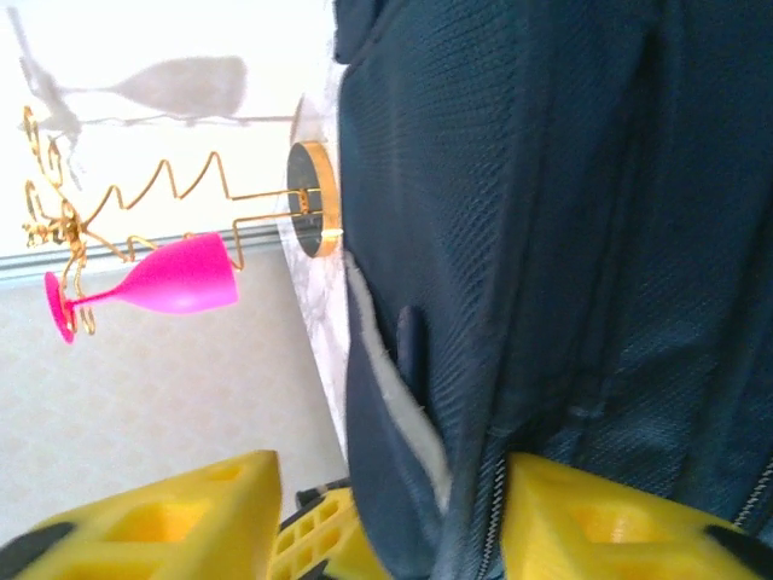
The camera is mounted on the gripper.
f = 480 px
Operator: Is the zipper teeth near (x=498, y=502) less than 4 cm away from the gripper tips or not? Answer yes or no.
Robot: Yes.
